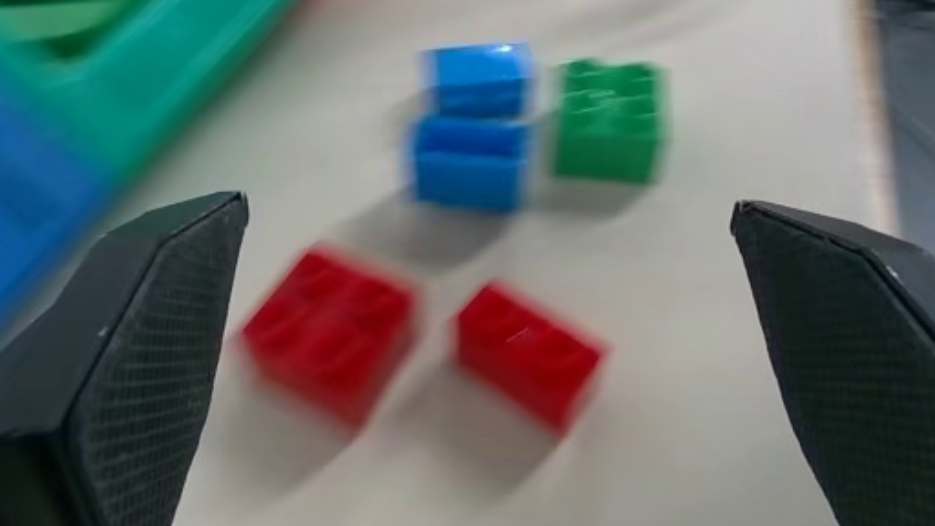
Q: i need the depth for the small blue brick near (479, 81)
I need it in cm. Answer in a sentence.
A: Measured from the camera, the small blue brick near (479, 81) is 23.5cm away.
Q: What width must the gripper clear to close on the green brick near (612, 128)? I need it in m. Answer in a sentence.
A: The real width of the green brick near (612, 128) is roughly 0.031m.
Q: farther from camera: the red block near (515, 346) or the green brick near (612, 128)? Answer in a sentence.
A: Measured from the camera, the farther of the red block near (515, 346) and the green brick near (612, 128) is the green brick.
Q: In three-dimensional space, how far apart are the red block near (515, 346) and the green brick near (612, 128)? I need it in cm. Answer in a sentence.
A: A string stretched from the red block near (515, 346) to the green brick near (612, 128) would measure 7.9cm.
